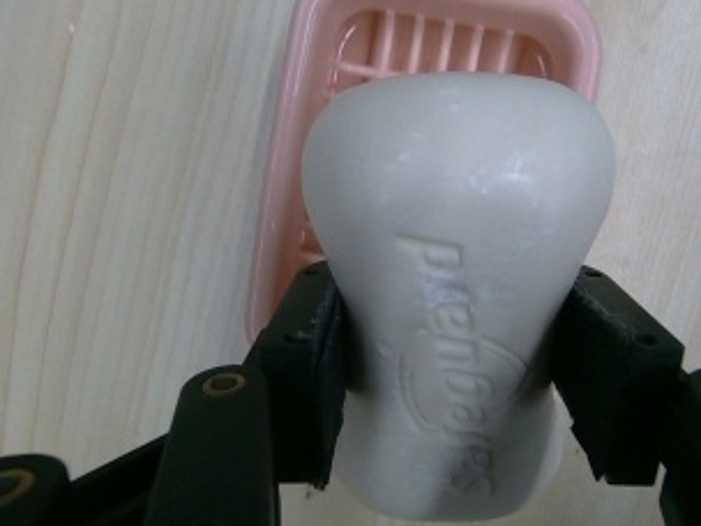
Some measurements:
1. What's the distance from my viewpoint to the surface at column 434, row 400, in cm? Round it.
8
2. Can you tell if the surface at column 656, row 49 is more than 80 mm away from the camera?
yes
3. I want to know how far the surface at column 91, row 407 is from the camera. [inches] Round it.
8
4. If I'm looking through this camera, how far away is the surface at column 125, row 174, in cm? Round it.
18
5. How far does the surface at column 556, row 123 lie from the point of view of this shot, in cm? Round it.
7
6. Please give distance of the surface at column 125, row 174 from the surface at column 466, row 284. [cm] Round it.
15
